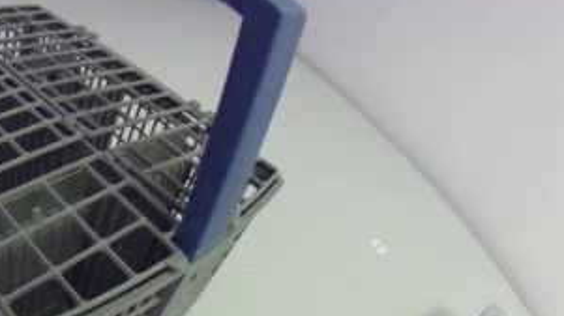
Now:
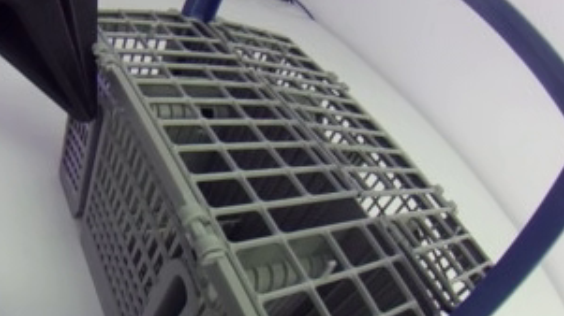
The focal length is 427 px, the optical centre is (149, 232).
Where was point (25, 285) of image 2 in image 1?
out of view
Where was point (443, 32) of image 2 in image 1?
[341, 0]
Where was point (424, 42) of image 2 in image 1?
[324, 11]
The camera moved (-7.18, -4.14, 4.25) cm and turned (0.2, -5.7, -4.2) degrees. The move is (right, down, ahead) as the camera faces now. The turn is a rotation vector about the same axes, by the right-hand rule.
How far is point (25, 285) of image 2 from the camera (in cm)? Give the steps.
Match in image 1: out of view, so can't triangulate
Depth by eye ~ 22.8 cm
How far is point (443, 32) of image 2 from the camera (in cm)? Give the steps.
Match in image 1: (341, 0)
Lens distortion: too large to triangulate
Depth by eye ~ 54.5 cm
